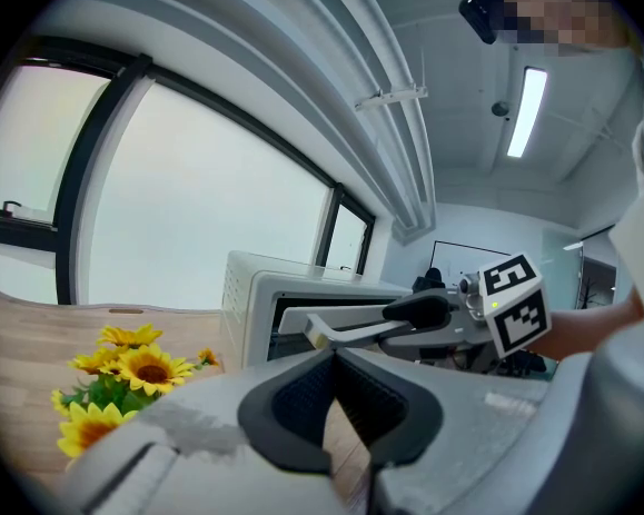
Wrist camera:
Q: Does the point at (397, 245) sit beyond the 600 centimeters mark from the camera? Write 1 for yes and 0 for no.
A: 0
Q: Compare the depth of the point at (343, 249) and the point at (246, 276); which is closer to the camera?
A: the point at (246, 276)
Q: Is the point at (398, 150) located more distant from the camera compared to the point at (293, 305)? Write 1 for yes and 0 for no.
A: 1
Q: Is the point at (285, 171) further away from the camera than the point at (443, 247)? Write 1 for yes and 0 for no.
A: 0
